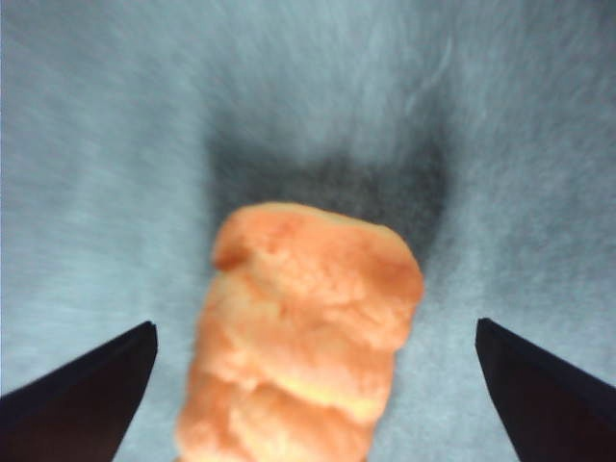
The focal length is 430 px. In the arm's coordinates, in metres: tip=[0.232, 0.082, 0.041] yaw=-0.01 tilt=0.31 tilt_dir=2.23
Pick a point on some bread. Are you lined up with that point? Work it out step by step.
Bread: pixel (303, 327)
Spot straight below the gripper: (319, 333)
Error right in the image: about -0.001 m
Error up in the image: about 0.008 m
Image right, in the arm's axes = (cos(yaw), sin(yaw)) = (cos(-0.01), sin(-0.01)) = (1.000, -0.010)
Image up, in the arm's axes = (-sin(yaw), cos(yaw)) = (0.010, 1.000)
Move = error right * image right + error up * image up = -0.001 * (1.000, -0.010) + 0.008 * (0.010, 1.000) = (-0.001, 0.008) m
Goal = tip + move = (0.232, 0.082) + (-0.001, 0.008) = (0.231, 0.090) m
Distance to move = sqrt((-0.001)^2 + 0.008^2) = 0.008 m
Lined up (within 0.02 m)? 0.008 < 0.02, so yes
